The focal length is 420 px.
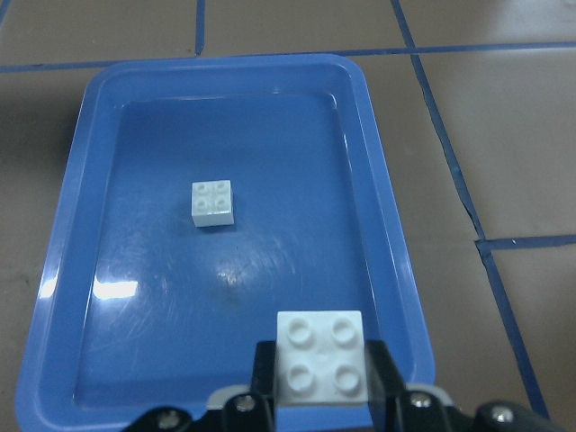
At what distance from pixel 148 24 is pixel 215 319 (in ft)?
1.214

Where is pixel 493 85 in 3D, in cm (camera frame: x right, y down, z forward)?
(21.7, -13.9, 44.5)

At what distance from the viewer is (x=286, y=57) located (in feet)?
1.375

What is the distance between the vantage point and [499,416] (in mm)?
103

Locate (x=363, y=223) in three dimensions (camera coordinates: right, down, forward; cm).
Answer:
(6.2, 0.6, 35.2)

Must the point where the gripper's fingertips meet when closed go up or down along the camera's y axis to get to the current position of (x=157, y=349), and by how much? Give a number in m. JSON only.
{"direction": "down", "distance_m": 0.038}

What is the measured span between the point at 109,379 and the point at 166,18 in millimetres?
408

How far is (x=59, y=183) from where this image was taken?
374 millimetres

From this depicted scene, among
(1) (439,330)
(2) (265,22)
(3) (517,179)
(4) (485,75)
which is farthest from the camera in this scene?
(2) (265,22)

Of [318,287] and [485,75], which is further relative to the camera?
[485,75]

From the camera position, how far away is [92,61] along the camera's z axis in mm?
458

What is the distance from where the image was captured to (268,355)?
0.479ft

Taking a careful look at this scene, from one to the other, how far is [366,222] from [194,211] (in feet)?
0.462

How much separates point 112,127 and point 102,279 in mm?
158

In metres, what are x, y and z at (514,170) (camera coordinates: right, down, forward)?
(0.208, -0.042, 0.388)

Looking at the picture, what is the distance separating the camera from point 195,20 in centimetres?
49.7

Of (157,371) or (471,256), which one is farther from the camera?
(471,256)

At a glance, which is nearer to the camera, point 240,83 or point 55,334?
point 55,334

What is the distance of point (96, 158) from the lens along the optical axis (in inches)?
14.68

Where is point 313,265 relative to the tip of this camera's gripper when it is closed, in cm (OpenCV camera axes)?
(0.7, -1.8, 17.5)

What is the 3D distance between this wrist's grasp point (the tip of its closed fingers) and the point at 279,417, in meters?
0.114

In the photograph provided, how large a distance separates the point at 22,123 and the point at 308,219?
11.79 inches

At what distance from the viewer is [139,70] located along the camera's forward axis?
0.406 metres

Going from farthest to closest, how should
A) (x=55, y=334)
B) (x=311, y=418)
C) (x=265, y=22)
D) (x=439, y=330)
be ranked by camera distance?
(x=265, y=22)
(x=439, y=330)
(x=55, y=334)
(x=311, y=418)

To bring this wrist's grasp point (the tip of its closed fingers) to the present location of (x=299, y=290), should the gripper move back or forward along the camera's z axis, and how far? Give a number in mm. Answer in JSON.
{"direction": "forward", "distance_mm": 164}

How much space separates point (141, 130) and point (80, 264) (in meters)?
0.148

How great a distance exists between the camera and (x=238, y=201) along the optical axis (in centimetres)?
36.6
